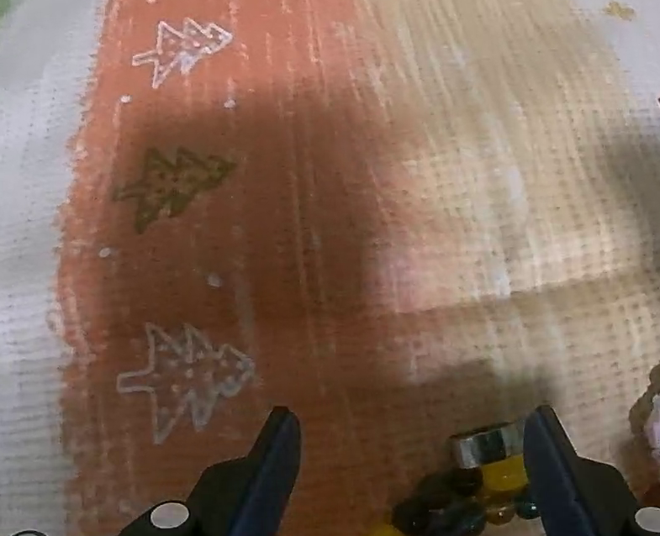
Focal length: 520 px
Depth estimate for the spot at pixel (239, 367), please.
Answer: roughly 0.144 m
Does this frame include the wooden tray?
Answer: no
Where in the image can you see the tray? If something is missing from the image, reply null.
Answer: null
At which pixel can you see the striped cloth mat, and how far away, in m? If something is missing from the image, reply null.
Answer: (402, 75), 0.178 m
